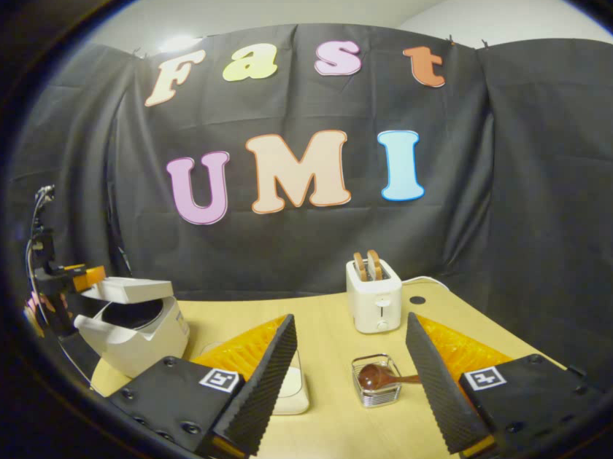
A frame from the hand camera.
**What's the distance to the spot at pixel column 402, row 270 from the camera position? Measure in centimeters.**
Close to 80.9 cm.

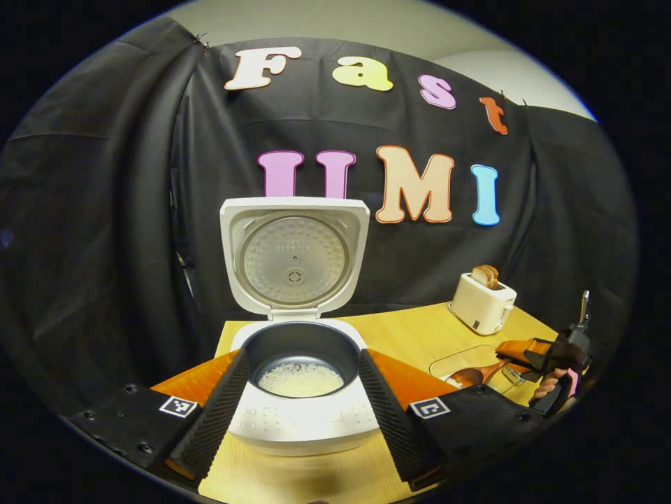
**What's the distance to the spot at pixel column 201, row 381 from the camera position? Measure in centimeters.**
Close to 8.2 cm.

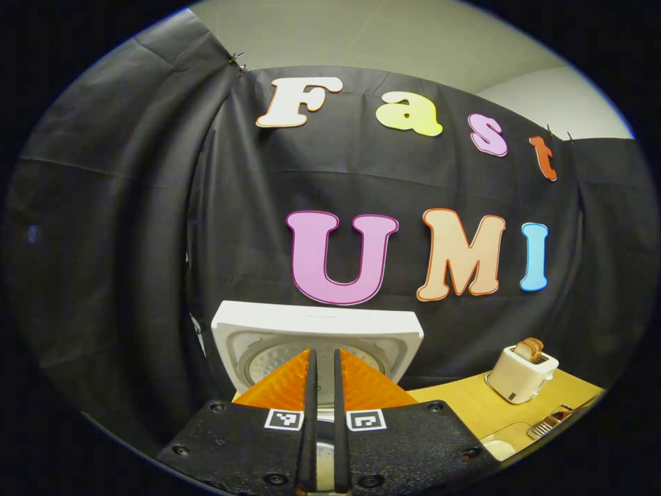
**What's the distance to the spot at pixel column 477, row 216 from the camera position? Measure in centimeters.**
Close to 56.8 cm.

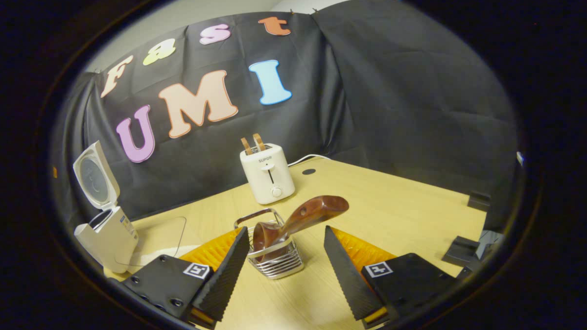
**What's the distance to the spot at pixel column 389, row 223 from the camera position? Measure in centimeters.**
Close to 23.6 cm.

